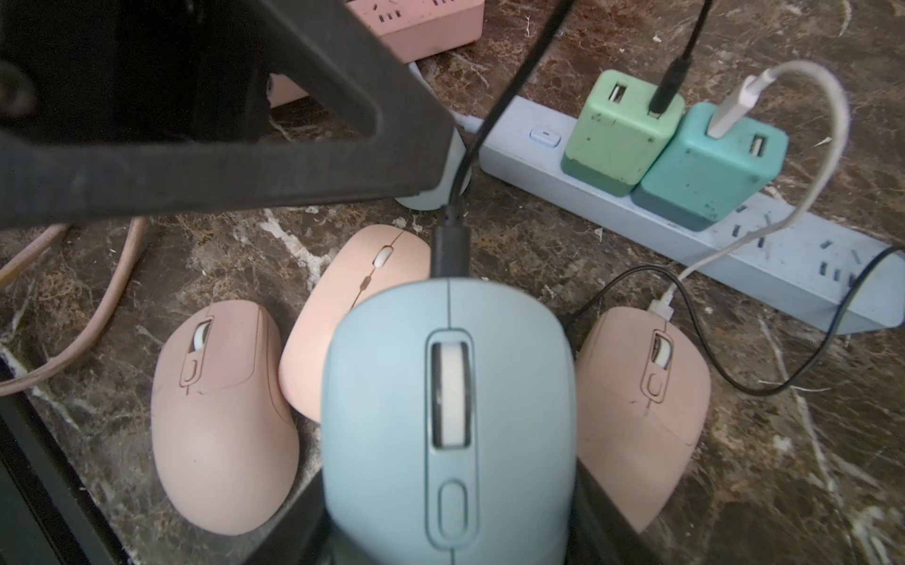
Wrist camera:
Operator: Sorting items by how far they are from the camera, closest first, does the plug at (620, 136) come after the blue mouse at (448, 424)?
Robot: yes
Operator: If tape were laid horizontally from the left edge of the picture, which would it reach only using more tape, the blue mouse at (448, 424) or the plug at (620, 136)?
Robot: the plug
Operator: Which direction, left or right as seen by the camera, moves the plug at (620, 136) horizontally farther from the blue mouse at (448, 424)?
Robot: right
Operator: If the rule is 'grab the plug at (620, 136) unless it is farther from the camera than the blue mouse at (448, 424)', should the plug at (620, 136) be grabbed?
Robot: no
